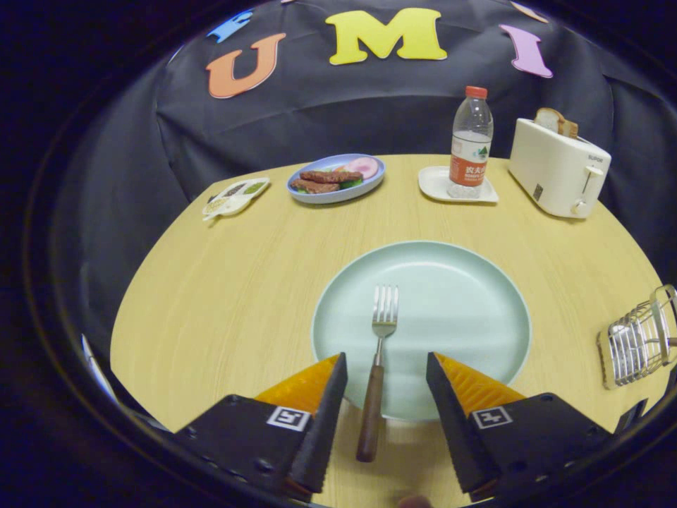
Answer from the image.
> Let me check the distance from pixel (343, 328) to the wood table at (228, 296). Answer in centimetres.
18.3
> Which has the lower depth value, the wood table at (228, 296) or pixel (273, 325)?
pixel (273, 325)
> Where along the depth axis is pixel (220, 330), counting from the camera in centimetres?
25.0
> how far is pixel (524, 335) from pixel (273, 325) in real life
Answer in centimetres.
26.2
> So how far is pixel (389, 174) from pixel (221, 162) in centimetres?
67.4
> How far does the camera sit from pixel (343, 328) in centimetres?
21.3
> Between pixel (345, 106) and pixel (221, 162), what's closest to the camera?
pixel (345, 106)
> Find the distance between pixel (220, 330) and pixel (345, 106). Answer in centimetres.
70.8
